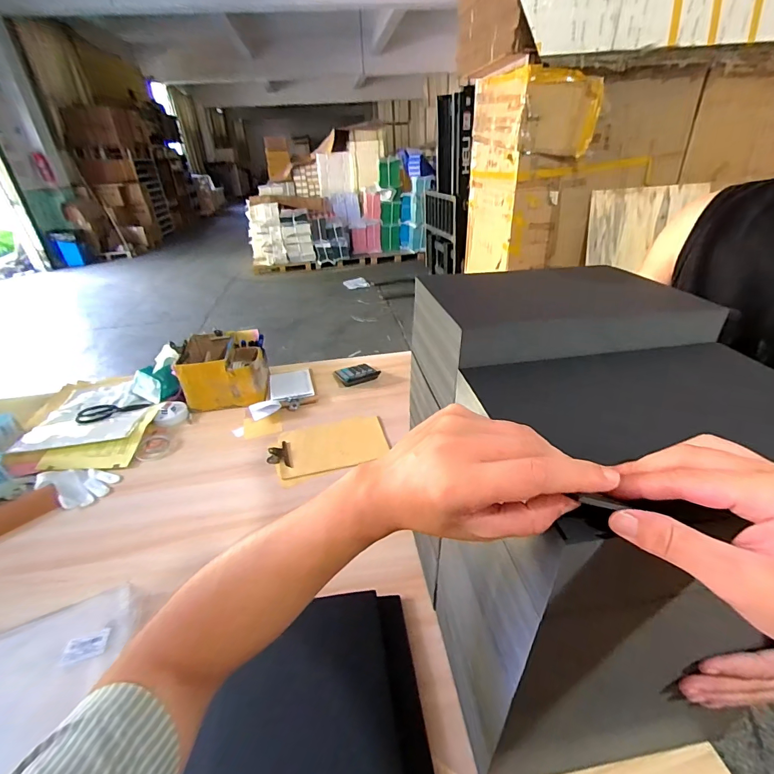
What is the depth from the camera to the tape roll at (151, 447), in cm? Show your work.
Opposite edges: (138, 450), (171, 444)
Actual size across the line of sight ~ 8.4 cm
Apparent size = sqrt((171 - 138)**2 + (450 - 444)**2) = 34 px
Focal length ~ 390 px
Distance = focal length * actual size / apparent size = 390 * 8.4 / 34 = 96.4 cm
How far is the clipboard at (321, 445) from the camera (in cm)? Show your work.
Opposite edges: (269, 453), (382, 427)
Actual size across the line of sight ~ 28.9 cm
Apparent size = sqrt((382 - 269)**2 + (453 - 427)**2) = 116 px
Distance = focal length * actual size / apparent size = 390 * 28.9 / 116 = 97.2 cm
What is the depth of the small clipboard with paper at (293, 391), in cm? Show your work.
Opposite edges: (269, 389), (315, 389)
Actual size across the line of sight ~ 13.9 cm
Apparent size = 315 - 269 = 46 px
Distance = focal length * actual size / apparent size = 390 * 13.9 / 46 = 117.8 cm
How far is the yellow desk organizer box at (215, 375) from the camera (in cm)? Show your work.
Opposite edges: (173, 370), (269, 370)
Actual size across the line of sight ~ 29.4 cm
Apparent size = 269 - 173 = 96 px
Distance = focal length * actual size / apparent size = 390 * 29.4 / 96 = 119.4 cm
